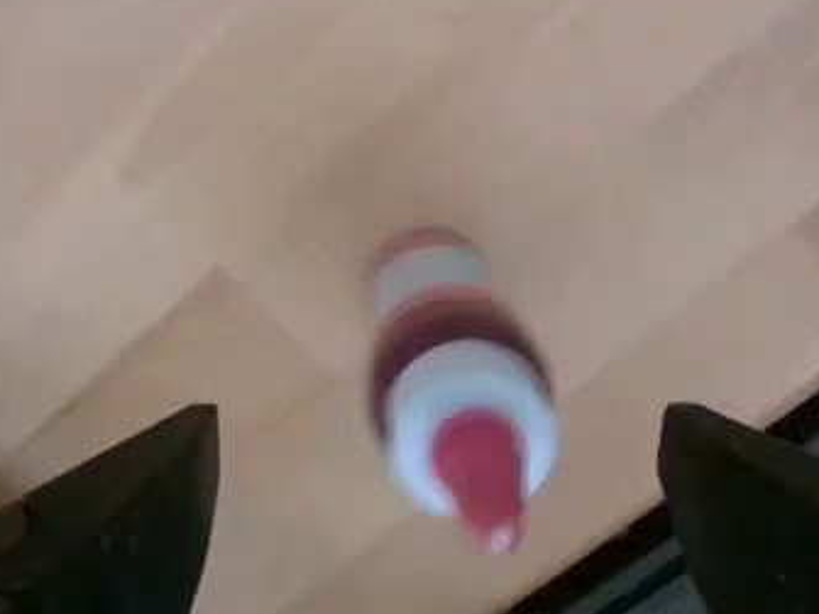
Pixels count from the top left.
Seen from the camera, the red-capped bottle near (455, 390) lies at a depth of 6in.
